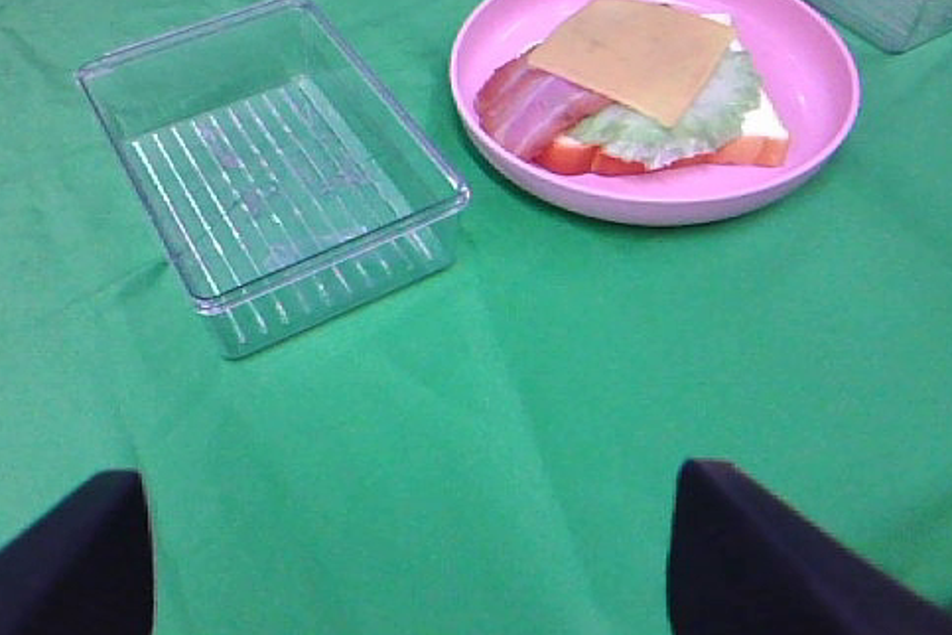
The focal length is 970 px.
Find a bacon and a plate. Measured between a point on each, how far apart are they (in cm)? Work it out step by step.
Bacon: at (525, 105), depth ≈ 50.4 cm
Plate: at (801, 56), depth ≈ 53.7 cm
Offset in the image plane ≈ 15.8 cm
Depth offset = 53.7 − 50.4 = 3.3 cm
Total distance = √(offset in the image plane² + depth offset²) = √(15.8² + 3.3²) = 16.1 cm
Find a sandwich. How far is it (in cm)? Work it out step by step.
Location: (639, 85)
Edge pixels: (483, 86), (763, 86)
Span in the image = 763 − 483 = 280 px
Physical span ≈ 14.5 cm
Distance from the camera = focal length × physical span ÷ span in the image = 970 × 14.5 ÷ 280 = 50.2 cm
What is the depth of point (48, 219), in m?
0.505
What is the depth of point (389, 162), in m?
0.506
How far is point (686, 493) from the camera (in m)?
0.114
